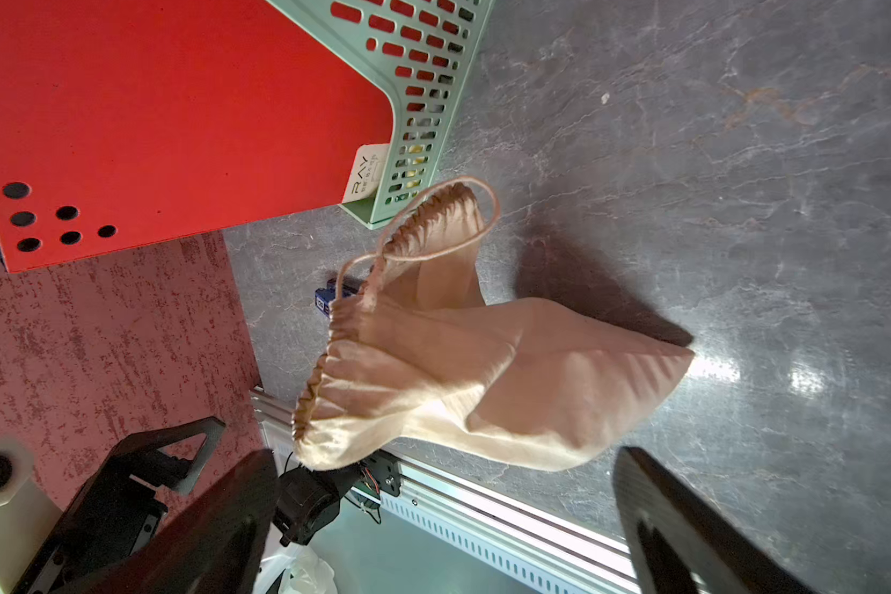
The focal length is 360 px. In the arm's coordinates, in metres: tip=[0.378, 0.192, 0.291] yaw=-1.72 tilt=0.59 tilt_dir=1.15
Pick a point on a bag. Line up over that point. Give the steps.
Bag: at (519, 382)
Spot straight below the gripper: (615, 238)
Offset right in the image ≈ -0.029 m
Offset up in the image ≈ -0.069 m
Image right, in the arm's axes = (cos(yaw), sin(yaw)) = (cos(-1.72), sin(-1.72)) = (-0.149, -0.989)
Image up, in the arm's axes = (-sin(yaw), cos(yaw)) = (0.989, -0.149)
Move = offset right * image right + offset up * image up = -0.029 * (-0.149, -0.989) + (-0.069) * (0.989, -0.149) = (-0.064, 0.039) m
Target = tip + move = (0.378, 0.192) + (-0.064, 0.039) = (0.314, 0.231) m
Length of the move = sqrt((-0.064)^2 + 0.039^2) = 0.075 m
Lined up to begin with (within 0.02 m)? 0.075 >= 0.02, so no
